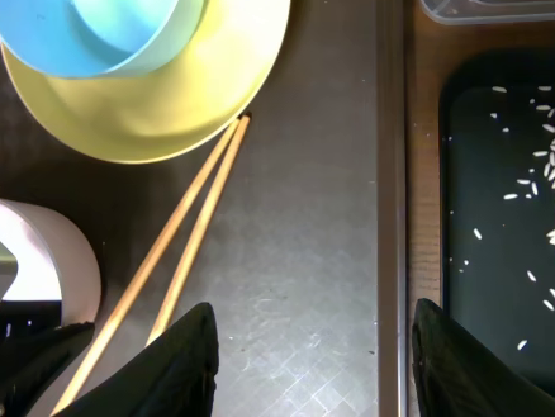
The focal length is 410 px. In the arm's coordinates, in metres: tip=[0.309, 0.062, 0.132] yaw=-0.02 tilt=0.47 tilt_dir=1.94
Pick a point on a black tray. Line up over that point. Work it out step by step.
Black tray: at (492, 297)
Where the gripper would land: (354, 249)
Offset right in the image ≈ 0.073 m
Offset up in the image ≈ -0.024 m
Image right, in the arm's axes = (cos(yaw), sin(yaw)) = (cos(-0.02), sin(-0.02)) = (1.000, -0.020)
Image up, in the arm's axes = (-sin(yaw), cos(yaw)) = (0.020, 1.000)
Move = offset right × image right + offset up × image up = 0.073 × (1.000, -0.020) + (-0.024) × (0.020, 1.000) = (0.073, -0.025) m
New position = tip + move = (0.309, 0.062) + (0.073, -0.025) = (0.382, 0.037) m
Length of the move = √(0.073² + (-0.025)²) = 0.077 m
Lined up to begin with (within 0.02 m)? 0.077 ≥ 0.02, so no
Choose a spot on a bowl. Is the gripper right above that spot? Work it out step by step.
Bowl: at (95, 18)
Where the gripper would land: (354, 249)
Offset right in the image ≈ -0.163 m
Offset up in the image ≈ 0.141 m
Image right, in the arm's axes = (cos(yaw), sin(yaw)) = (cos(-0.02), sin(-0.02)) = (1.000, -0.020)
Image up, in the arm's axes = (-sin(yaw), cos(yaw)) = (0.020, 1.000)
Move = offset right × image right + offset up × image up = -0.163 × (1.000, -0.020) + 0.141 × (0.020, 1.000) = (-0.160, 0.144) m
New position = tip + move = (0.309, 0.062) + (-0.160, 0.144) = (0.149, 0.206) m
Length of the move = √((-0.160)² + 0.144²) = 0.215 m
Lined up (within 0.02 m)? 0.215 ≥ 0.02, so no
